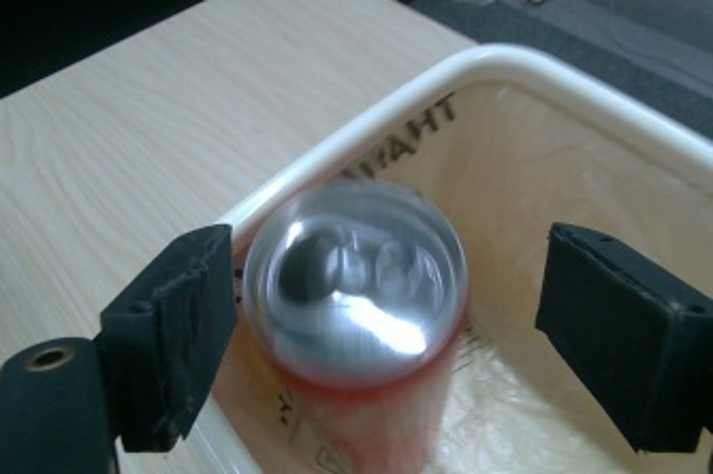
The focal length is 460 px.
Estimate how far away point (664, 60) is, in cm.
136.8
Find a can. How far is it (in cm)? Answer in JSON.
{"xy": [357, 280], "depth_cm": 11.5}
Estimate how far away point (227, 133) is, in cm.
35.5
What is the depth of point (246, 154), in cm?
34.2
